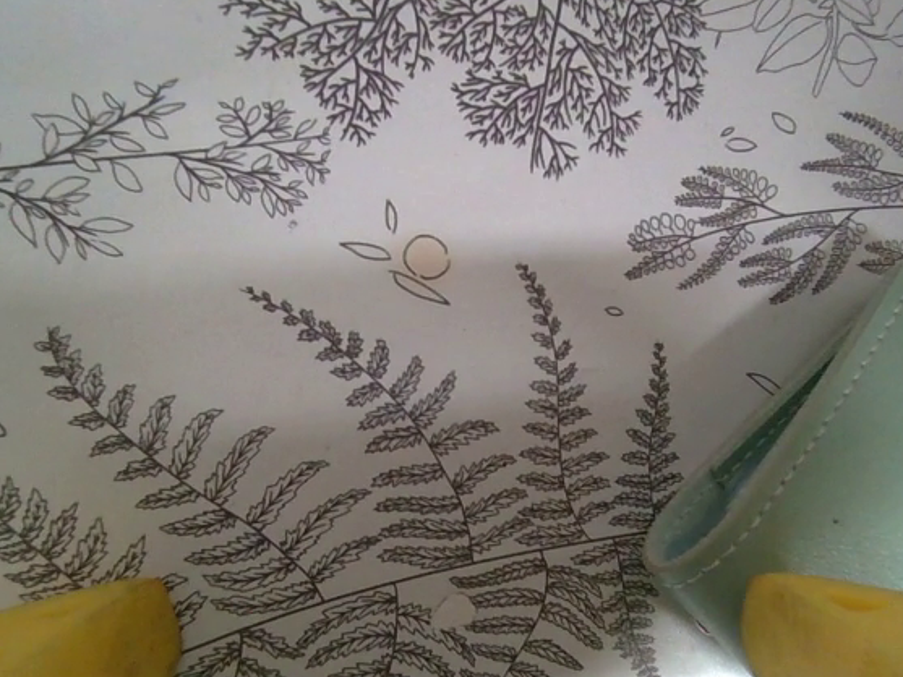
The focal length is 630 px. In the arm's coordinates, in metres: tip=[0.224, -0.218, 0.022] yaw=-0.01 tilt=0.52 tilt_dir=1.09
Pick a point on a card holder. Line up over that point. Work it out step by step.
Card holder: pixel (847, 481)
Spot straight below the gripper: (461, 577)
Gap right in the image ~ 0.057 m
Gap up in the image ~ 0.016 m
Image right, in the arm's axes = (cos(yaw), sin(yaw)) = (cos(-0.01), sin(-0.01)) = (1.000, -0.010)
Image up, in the arm's axes = (-sin(yaw), cos(yaw)) = (0.010, 1.000)
Move = gap right * image right + gap up * image up = 0.057 * (1.000, -0.010) + 0.016 * (0.010, 1.000) = (0.057, 0.015) m
New position = tip + move = (0.224, -0.218) + (0.057, 0.015) = (0.281, -0.203) m
Length of the move = sqrt(0.057**2 + 0.015**2) = 0.059 m
Lined up before moving (within 0.02 m)? 0.059 >= 0.02, so no
